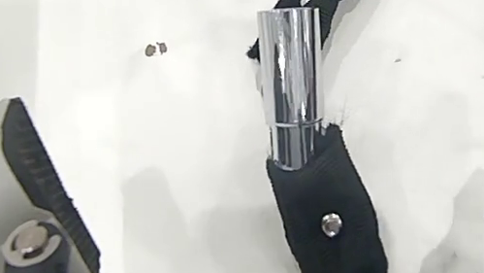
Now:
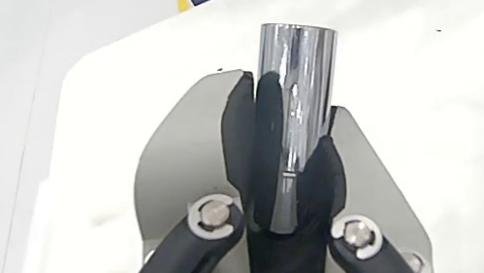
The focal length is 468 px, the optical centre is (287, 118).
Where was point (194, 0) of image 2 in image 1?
out of view
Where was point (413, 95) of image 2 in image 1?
out of view
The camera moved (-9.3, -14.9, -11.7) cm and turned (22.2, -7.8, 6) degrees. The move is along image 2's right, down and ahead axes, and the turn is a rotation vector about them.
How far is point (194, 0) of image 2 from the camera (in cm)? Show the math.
In image 1: out of view, so can't triangulate
Depth ≈ 73.6 cm
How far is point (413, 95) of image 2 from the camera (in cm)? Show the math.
In image 1: out of view, so can't triangulate
Depth ≈ 45.7 cm
